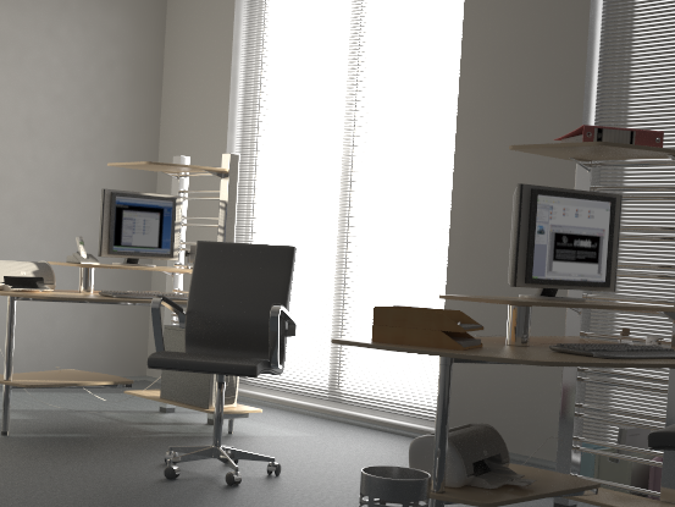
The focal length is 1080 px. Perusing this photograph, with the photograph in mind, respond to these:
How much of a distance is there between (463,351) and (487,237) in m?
2.61

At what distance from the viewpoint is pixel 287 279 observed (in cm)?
503

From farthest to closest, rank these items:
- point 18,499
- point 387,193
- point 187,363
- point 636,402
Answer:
point 387,193, point 636,402, point 187,363, point 18,499

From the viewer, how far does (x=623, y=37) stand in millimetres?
5534

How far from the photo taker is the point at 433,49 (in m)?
6.40

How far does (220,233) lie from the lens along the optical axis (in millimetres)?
6212

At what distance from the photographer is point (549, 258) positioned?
13.4 feet

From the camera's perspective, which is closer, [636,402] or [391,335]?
[391,335]

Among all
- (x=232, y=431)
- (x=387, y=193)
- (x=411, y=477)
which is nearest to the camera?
(x=411, y=477)

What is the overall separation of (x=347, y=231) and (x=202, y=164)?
139 centimetres

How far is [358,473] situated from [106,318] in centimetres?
333

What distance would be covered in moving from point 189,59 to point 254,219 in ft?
4.30

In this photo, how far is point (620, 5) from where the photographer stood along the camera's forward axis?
5.55 m

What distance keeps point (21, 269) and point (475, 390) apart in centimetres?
253

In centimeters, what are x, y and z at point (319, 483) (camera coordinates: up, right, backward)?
(-102, -8, -478)

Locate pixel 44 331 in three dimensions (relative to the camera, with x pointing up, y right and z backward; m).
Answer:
(-0.55, -2.06, -7.46)

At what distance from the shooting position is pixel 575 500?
4.22 meters

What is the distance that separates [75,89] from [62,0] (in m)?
0.61

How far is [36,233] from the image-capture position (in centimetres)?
738

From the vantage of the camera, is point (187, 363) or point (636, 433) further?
point (636, 433)

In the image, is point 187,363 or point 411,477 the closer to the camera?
point 411,477

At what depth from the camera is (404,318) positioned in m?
3.52

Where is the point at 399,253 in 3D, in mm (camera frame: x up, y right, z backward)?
(-2, 375, -6637)
